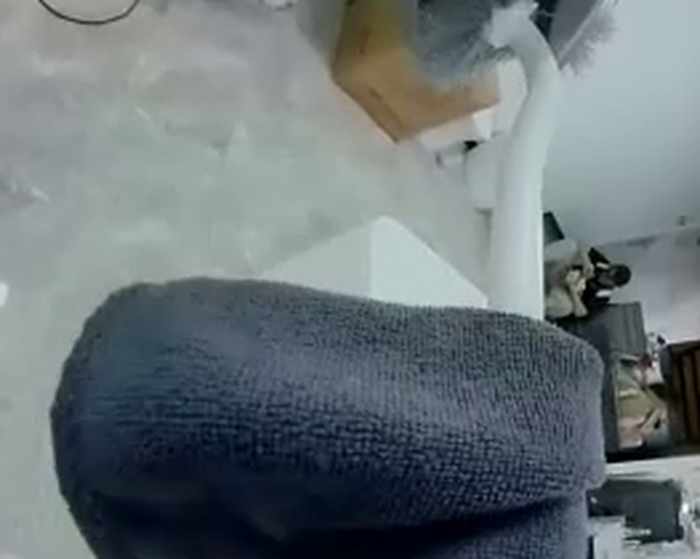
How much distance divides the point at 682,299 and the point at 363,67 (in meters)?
3.990

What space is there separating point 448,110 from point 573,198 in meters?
2.021

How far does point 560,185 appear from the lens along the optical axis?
3381 millimetres

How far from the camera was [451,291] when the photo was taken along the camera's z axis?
125.7cm

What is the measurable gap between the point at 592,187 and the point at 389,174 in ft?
7.202

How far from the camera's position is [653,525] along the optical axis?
2100mm

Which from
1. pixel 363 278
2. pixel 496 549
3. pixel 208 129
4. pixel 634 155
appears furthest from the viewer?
pixel 634 155

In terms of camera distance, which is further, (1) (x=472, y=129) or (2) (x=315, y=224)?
(1) (x=472, y=129)

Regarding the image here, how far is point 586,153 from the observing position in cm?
302.2

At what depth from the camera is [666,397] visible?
3038 mm

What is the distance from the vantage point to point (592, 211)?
3.591 m

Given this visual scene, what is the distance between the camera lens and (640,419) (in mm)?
2493

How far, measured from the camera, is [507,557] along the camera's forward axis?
0.065m

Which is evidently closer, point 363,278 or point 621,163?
point 363,278

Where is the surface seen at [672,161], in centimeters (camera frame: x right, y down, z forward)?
(258.2, -125.2, 286.2)

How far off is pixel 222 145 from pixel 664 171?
3468 mm

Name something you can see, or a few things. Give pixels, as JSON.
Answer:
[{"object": "dark blue terry cloth", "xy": [331, 451]}]

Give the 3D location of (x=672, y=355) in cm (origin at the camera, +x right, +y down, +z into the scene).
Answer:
(335.1, 59.5, 333.4)
